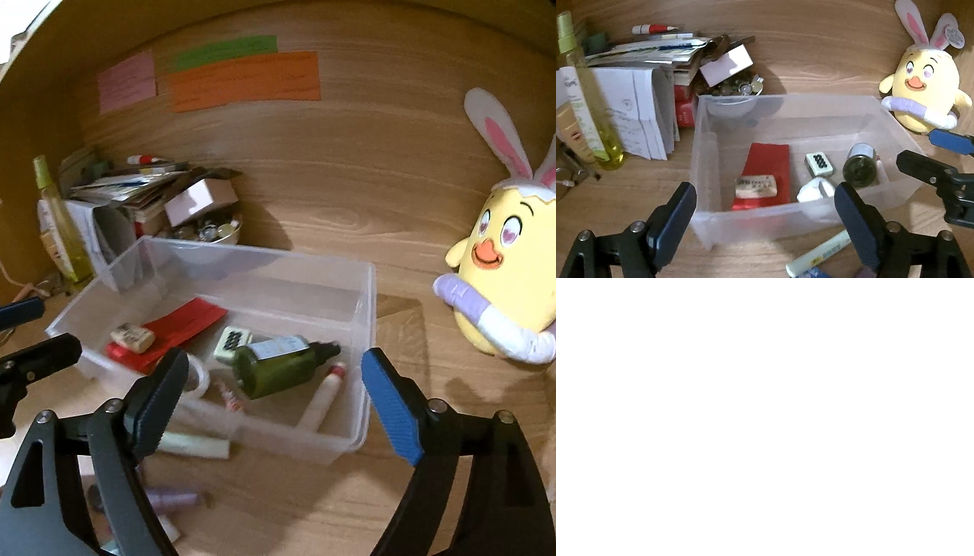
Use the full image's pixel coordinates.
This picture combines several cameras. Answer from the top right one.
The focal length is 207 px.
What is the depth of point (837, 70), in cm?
39.0
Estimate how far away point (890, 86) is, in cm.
38.9
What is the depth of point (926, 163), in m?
0.116
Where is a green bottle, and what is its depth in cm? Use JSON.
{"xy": [860, 169], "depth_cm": 22.5}
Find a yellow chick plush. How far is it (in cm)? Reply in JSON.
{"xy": [923, 88], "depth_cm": 28.8}
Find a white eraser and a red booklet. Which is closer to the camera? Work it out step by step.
White eraser: at (756, 187), depth ~ 19.2 cm
Red booklet: at (769, 165), depth ~ 24.9 cm
Comparison: 19.2 < 24.9
Closer to the camera: white eraser
